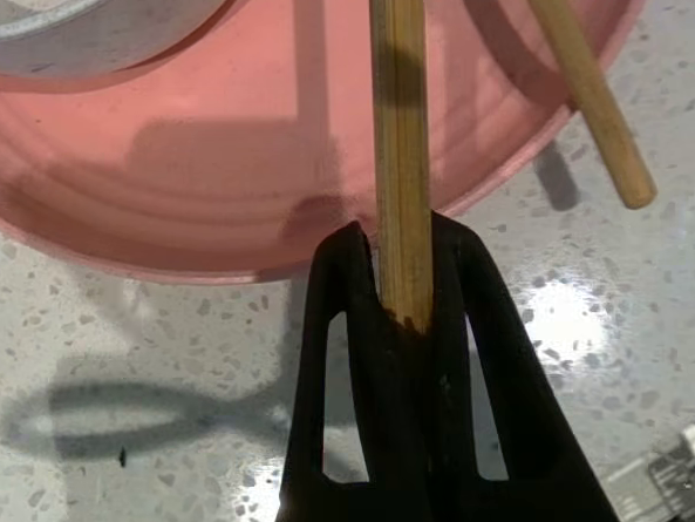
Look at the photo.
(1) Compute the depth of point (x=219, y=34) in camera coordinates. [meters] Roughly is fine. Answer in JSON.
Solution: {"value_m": 0.20}
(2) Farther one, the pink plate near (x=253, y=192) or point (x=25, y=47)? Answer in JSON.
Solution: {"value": "pink plate near (x=253, y=192)"}
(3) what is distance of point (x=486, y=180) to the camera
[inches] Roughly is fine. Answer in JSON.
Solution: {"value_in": 7}
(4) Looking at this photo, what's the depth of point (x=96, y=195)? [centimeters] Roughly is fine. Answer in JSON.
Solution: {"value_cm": 20}
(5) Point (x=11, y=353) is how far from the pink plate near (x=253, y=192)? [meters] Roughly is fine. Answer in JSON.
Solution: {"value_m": 0.08}
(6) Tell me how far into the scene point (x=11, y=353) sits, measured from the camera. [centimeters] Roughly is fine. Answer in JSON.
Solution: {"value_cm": 21}
